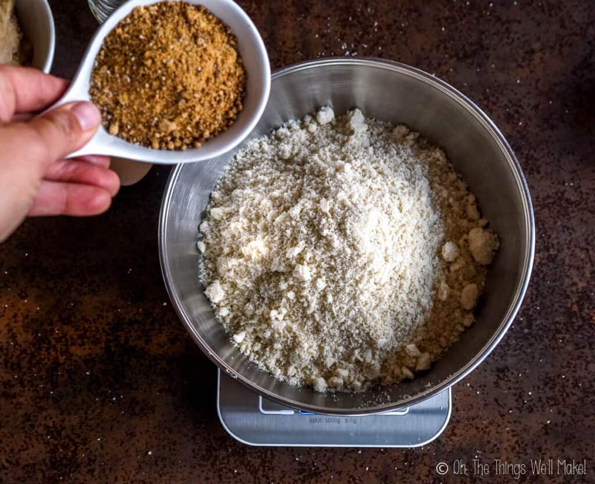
I'd like the distance from the camera to the scale platform.
A) 264 millimetres
B) 382 millimetres
C) 551 millimetres
D) 795 millimetres
Answer: C
Does the mound of almond flour surpass 100 millimetres in width?
A) Yes
B) No
Answer: A
I need the width of the bowl rim seen at x=512, y=305.
A) 491 millimetres
B) 226 millimetres
C) 1066 millimetres
D) 104 millimetres
Answer: B
Work out how far the bowl rim seen at x=512, y=305 is from the camera's viewpoint.
A) 487 millimetres
B) 226 millimetres
C) 104 millimetres
Answer: A
